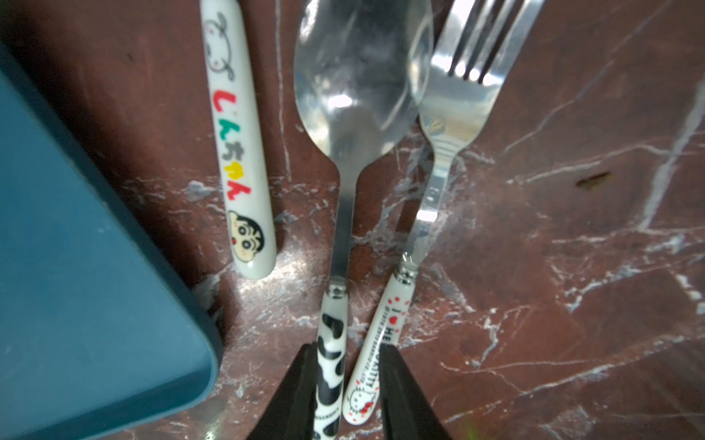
**Question:** L/R offset to the hello kitty fork seen at column 453, row 114 from the tips (millimeters)? Leave out the unit. Count right as positive.
**Answer:** 33

**Question:** Up or down, and how much, to bring the fingers in line with the hello kitty fork seen at column 453, row 114 in the wrist camera picture (millimeters)? Leave out the unit. Count down as positive.
**Answer:** -80

**Question:** Tell the distance of the fingers tips to the cow-print spoon seen at column 354, row 95. Measure in millimeters. Leave out the unit.
**Answer:** 87

**Question:** How far forward until the jaws are level with the hello kitty fork seen at column 453, row 114 (millimeters)? Leave out the unit.
**Answer:** 21

